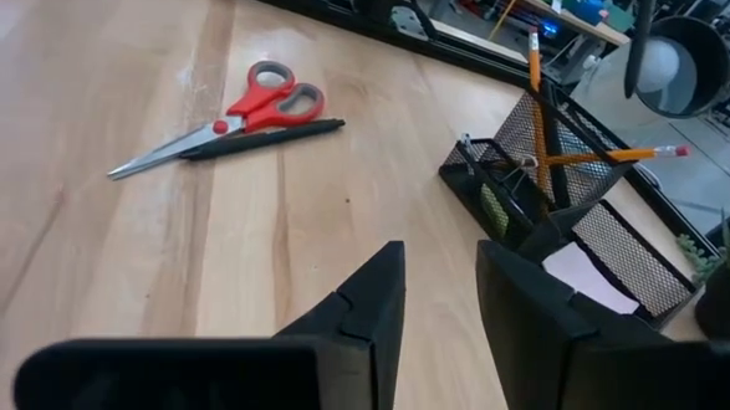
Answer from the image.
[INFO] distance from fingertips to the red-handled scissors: 25.3 centimetres
